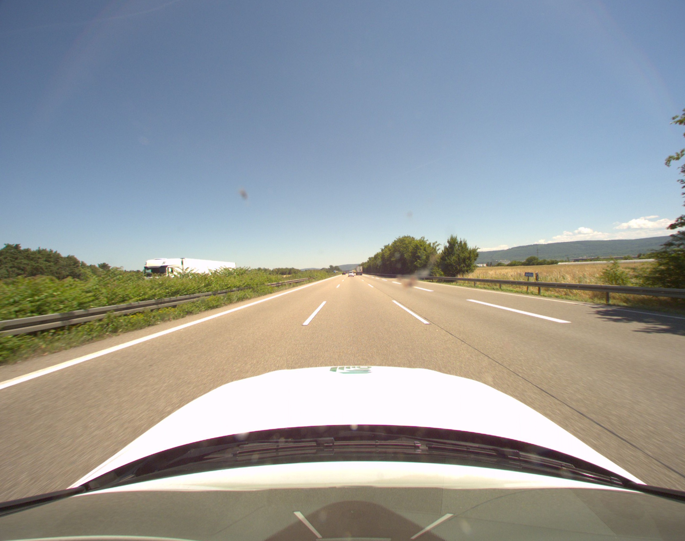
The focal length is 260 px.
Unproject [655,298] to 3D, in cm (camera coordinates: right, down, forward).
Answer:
(1377, 128, 1147)

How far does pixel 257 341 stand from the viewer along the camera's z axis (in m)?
5.71

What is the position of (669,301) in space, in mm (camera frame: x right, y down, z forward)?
(13821, 1365, 11015)

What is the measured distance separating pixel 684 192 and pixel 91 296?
61.0ft

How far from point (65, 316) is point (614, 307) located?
16979mm

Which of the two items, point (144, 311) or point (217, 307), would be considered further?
point (217, 307)

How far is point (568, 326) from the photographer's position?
6660 mm

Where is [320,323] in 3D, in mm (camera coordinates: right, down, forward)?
(-799, 1610, 7706)

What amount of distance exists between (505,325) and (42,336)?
10.8 metres

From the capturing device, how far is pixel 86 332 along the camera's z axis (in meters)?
5.98

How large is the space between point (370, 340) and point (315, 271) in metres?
45.9

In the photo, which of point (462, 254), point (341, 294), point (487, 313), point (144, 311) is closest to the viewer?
point (144, 311)

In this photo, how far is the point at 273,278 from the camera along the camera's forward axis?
22.4 m

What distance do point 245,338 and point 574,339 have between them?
729 cm

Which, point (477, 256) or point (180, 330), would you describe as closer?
point (180, 330)

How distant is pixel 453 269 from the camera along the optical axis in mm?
31046

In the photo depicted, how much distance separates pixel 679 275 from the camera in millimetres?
10437

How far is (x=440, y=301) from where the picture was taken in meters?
12.5

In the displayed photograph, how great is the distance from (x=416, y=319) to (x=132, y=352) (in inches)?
277

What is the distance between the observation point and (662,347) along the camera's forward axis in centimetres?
480

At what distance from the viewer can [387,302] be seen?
12.7 m

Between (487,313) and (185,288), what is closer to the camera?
(487,313)

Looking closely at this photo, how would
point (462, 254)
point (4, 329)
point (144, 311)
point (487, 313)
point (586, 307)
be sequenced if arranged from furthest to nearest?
point (462, 254)
point (586, 307)
point (487, 313)
point (144, 311)
point (4, 329)
